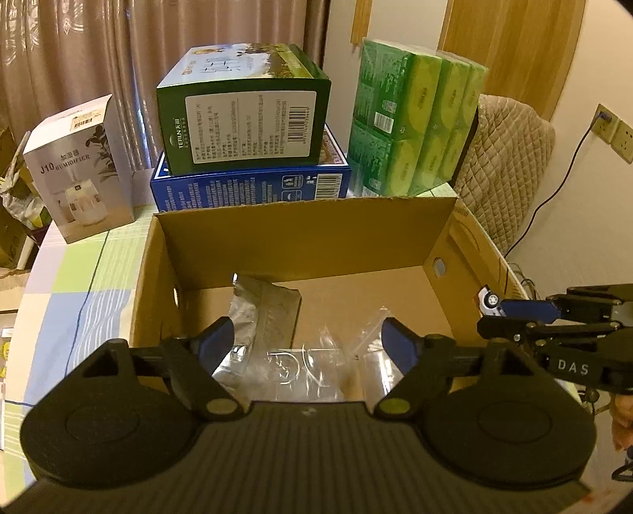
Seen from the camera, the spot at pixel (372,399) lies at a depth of 0.272 m.
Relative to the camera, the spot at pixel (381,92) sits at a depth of 0.355 m.
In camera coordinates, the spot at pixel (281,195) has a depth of 0.408 m.
